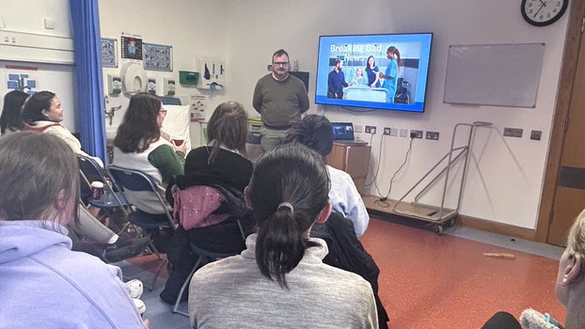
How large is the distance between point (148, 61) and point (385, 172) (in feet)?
10.5

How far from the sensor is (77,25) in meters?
4.43

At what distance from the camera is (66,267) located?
91cm

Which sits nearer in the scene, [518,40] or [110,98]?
[518,40]

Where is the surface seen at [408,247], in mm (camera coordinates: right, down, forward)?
(1024, 741, 3969)

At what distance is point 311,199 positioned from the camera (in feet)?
3.88

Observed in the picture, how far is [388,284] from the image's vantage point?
3142 mm

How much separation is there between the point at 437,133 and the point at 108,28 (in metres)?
3.87

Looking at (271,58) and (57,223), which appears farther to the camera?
(271,58)

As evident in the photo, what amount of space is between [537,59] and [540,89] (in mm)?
270

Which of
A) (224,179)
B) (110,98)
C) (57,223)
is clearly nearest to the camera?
(57,223)

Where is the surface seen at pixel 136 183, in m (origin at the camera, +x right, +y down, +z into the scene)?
(-0.93, 0.12, 2.71)

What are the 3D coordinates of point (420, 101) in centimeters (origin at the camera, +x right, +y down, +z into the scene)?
(135, -66, 480)

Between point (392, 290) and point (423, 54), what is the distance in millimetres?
2678

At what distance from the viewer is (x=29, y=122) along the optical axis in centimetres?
327

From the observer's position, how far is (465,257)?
12.4ft

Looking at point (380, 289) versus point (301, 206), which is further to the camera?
point (380, 289)

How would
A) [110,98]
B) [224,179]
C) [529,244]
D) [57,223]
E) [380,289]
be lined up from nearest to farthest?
[57,223], [224,179], [380,289], [529,244], [110,98]

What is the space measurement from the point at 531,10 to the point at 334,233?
3.38m

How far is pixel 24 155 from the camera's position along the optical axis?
1056mm

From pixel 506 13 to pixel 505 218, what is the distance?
195cm

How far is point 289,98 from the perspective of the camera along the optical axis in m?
4.75

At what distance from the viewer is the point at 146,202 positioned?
2.78 m
